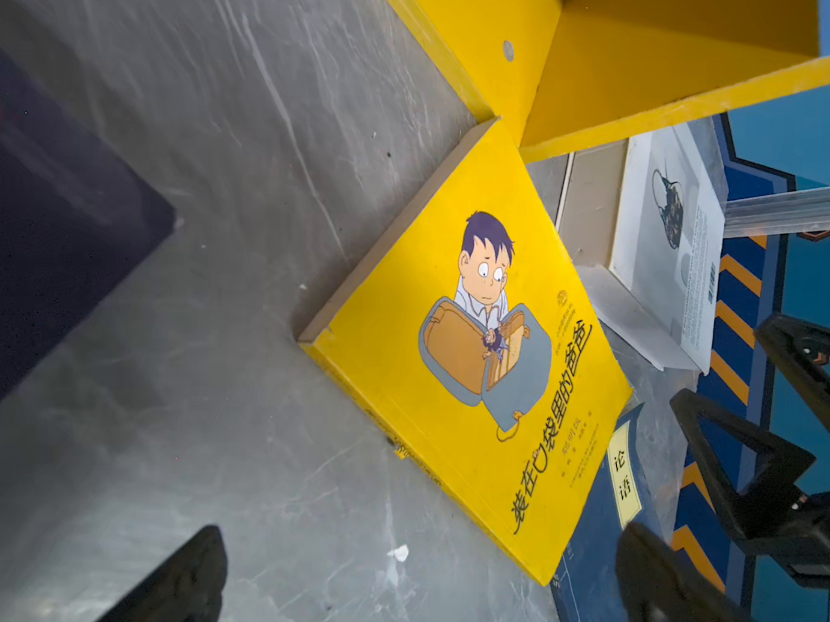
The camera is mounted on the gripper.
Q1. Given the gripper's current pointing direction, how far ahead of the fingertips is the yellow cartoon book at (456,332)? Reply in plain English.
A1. Projected onto the approach axis, the distance from the fingertips to the yellow cartoon book at (456,332) comes to 4.2 in.

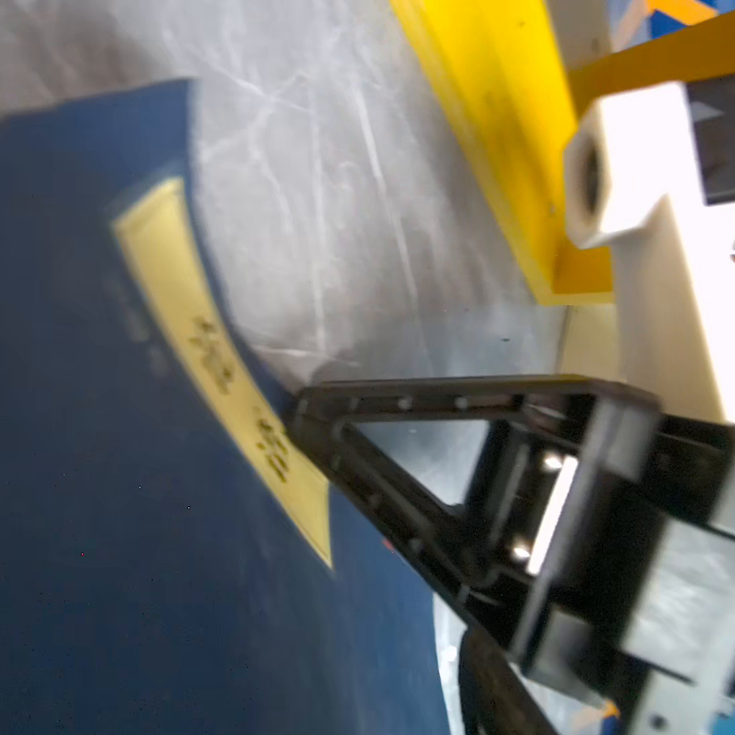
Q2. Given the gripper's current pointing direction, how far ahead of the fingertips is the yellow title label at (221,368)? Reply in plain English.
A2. Projected onto the approach axis, the distance from the fingertips to the yellow title label at (221,368) comes to 2.3 in.

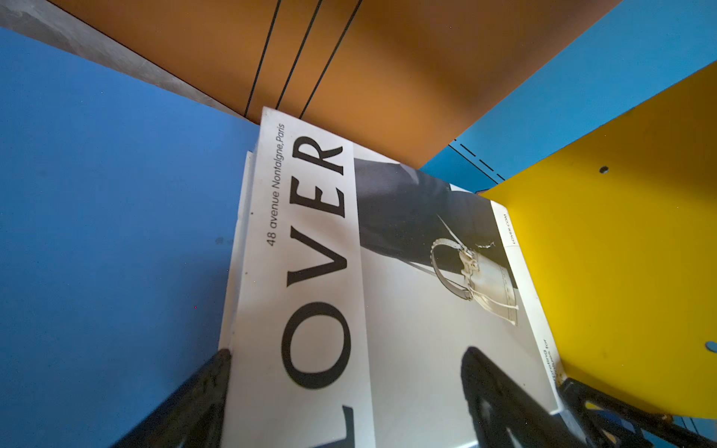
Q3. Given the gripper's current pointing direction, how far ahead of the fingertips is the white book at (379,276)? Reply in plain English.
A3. Projected onto the approach axis, the distance from the fingertips to the white book at (379,276) comes to 2.3 in.

